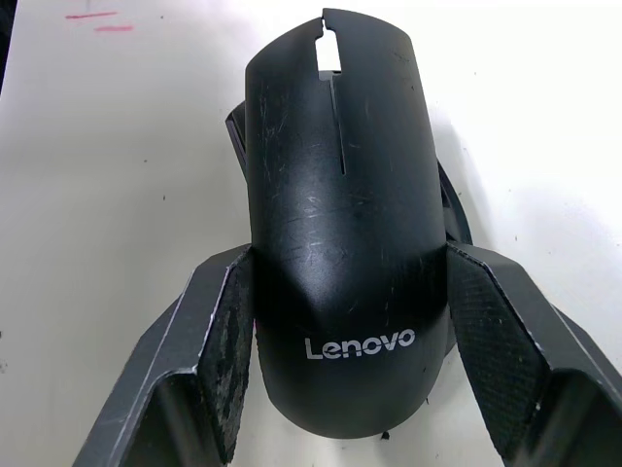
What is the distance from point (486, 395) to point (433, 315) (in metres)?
0.02

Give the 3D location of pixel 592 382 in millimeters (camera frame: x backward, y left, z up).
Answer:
(-52, -41, -22)

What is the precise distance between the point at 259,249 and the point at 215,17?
120 mm

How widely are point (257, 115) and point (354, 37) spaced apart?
3.3 cm

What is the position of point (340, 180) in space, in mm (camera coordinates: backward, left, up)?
(-87, -8, 11)

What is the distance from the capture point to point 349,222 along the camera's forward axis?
8.5 cm

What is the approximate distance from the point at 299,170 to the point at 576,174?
0.10 metres

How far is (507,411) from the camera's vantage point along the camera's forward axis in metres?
0.06

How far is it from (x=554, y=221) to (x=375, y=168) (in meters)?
0.07

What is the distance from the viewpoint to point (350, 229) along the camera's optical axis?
84 millimetres

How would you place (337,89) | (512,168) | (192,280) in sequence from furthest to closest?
1. (512,168)
2. (337,89)
3. (192,280)

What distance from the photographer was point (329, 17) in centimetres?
9.9

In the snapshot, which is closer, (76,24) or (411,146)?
(411,146)

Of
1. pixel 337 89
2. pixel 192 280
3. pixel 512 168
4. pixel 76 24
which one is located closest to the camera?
pixel 192 280

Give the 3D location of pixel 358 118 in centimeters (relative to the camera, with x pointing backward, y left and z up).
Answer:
(-9.1, -1.2, 2.6)

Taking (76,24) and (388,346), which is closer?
(388,346)

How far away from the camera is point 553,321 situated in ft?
0.20

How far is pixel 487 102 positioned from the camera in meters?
0.14

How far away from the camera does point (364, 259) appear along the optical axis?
8.2 centimetres

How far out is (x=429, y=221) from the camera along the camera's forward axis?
9.2 centimetres

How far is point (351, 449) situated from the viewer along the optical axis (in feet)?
0.32

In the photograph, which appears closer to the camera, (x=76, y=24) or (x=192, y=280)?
(x=192, y=280)
